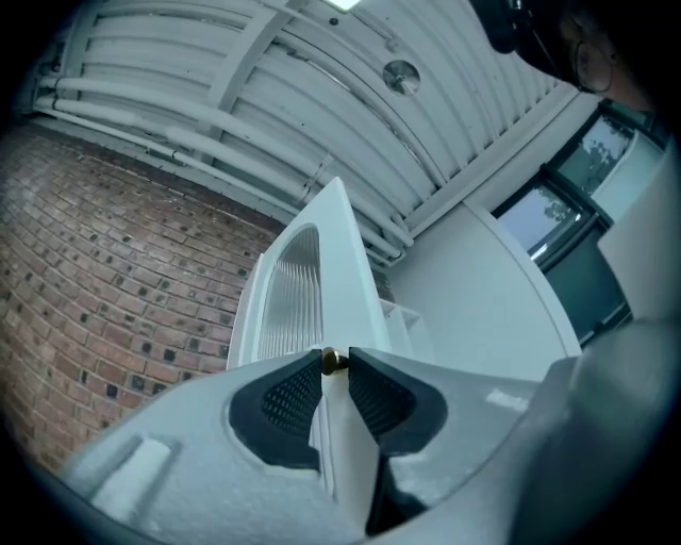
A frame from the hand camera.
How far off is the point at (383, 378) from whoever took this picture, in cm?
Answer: 7.1
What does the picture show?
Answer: A fisheye view of a gripper holding a small brass knob on a white cabinet door with an arched ribbed panel, in a room with a brick wall and a white ceiling with pipes.
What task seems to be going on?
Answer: Opening or closing a cabinet door
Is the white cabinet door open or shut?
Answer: The white cabinet door is open.
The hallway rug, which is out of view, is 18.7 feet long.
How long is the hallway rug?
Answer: The hallway rug is 18.7 feet long.
